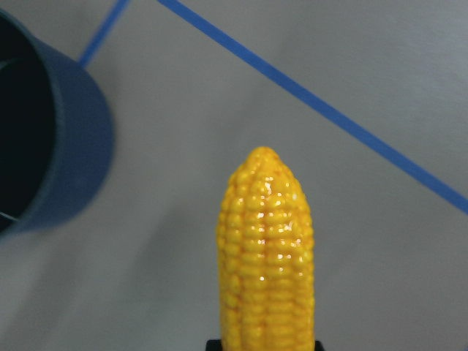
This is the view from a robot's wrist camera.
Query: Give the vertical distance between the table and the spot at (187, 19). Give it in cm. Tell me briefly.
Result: Relative to the table, the height of the spot at (187, 19) is 0.0 cm.
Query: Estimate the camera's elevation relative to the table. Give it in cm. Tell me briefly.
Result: The lens's height over the table is 28.5 cm.
